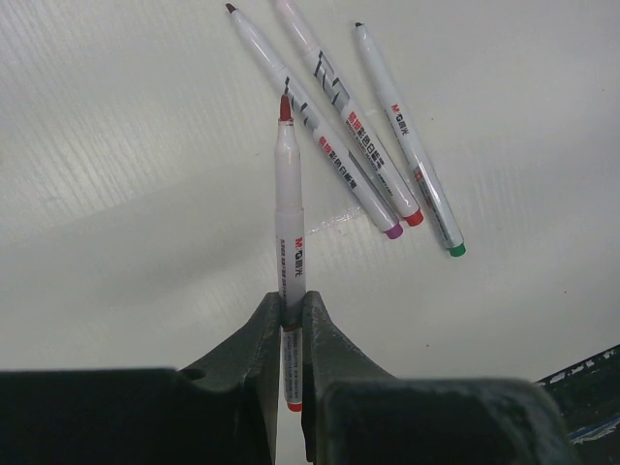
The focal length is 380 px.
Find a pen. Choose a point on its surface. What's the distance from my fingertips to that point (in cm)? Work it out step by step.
Where the fingertips would meet: pixel (293, 299), depth ≈ 14.8 cm
Pen: pixel (394, 107), depth ≈ 17.6 cm
Forward = object depth − fingertip depth = 17.6 − 14.8 = 2.8 cm
Right of the fingertips ≈ 4.6 cm
Down from the fingertips ≈ -8.5 cm
Distance = √(forward² + right² + down²) = √(2.8² + 4.6² + (-8.5)²) = 10.1 cm
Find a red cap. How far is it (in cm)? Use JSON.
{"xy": [417, 218], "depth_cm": 19.5}
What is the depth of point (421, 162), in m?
0.187
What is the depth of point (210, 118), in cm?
16.8
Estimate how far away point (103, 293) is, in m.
0.182
